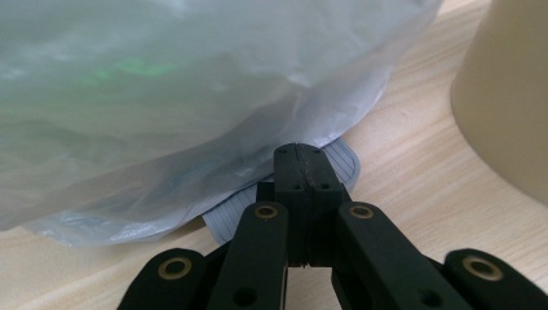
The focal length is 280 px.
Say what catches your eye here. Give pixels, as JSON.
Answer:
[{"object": "ribbed grey pedal", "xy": [347, 165]}]

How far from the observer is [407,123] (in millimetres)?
160

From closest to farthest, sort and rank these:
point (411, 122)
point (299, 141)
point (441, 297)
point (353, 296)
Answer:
point (441, 297) → point (353, 296) → point (299, 141) → point (411, 122)

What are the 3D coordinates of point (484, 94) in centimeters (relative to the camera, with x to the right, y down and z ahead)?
(10.0, -2.9, 13.2)

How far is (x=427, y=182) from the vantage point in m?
0.140

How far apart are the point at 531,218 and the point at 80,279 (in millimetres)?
208

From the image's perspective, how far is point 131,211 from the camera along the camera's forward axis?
9.6 cm

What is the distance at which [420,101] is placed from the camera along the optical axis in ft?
0.553

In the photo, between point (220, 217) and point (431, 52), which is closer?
point (220, 217)

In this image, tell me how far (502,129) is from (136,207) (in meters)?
0.158

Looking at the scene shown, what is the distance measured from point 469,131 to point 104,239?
0.582 feet

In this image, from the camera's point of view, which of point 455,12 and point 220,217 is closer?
point 220,217

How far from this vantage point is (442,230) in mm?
127

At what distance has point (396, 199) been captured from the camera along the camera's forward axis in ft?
0.449

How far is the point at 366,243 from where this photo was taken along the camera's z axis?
2.29 inches

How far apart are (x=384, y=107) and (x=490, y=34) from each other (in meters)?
0.059

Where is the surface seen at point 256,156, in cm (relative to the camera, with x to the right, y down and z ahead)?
(-0.6, 0.1, 10.3)

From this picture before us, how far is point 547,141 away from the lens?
0.368 ft
